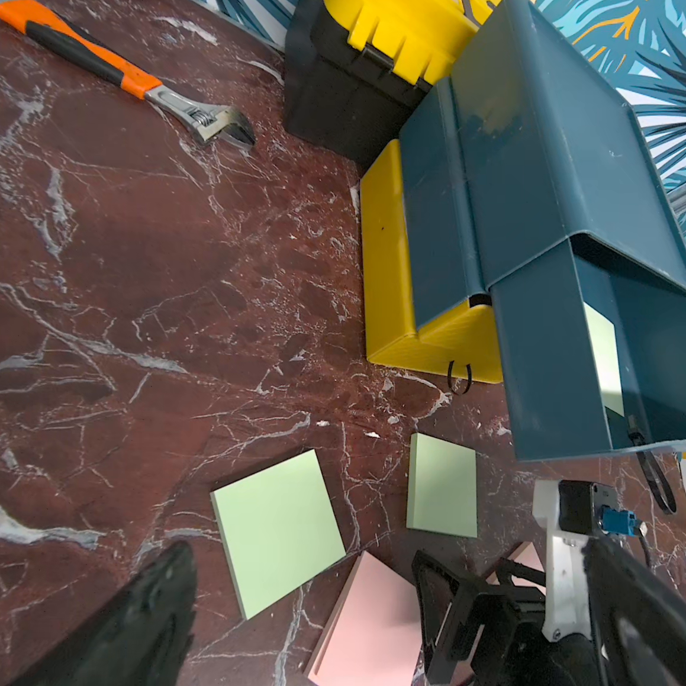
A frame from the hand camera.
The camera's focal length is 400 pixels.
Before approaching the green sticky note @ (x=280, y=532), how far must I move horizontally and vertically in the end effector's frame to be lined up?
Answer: 78 mm to the left and 157 mm down
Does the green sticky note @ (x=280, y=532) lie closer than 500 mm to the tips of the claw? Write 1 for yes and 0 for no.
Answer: 1
